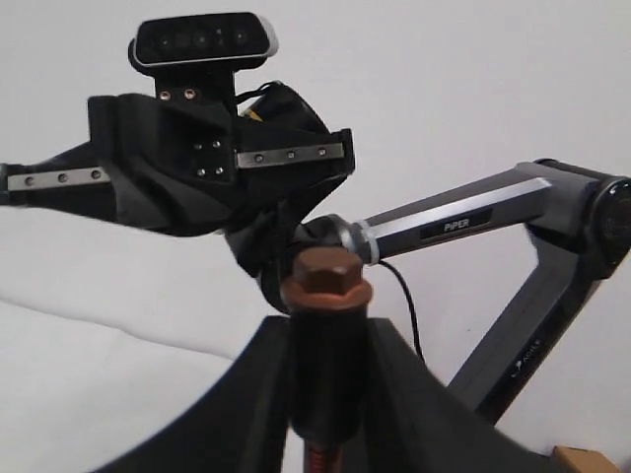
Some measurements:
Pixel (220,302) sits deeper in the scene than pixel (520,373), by 28cm.
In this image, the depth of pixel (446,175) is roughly 62cm.
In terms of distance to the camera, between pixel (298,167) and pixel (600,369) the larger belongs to pixel (600,369).
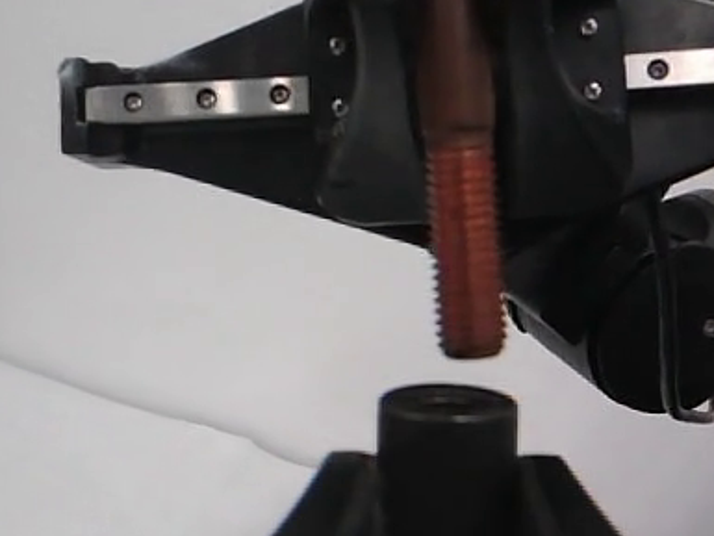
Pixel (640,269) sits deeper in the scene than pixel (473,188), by 15cm.
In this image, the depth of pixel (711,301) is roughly 28cm.
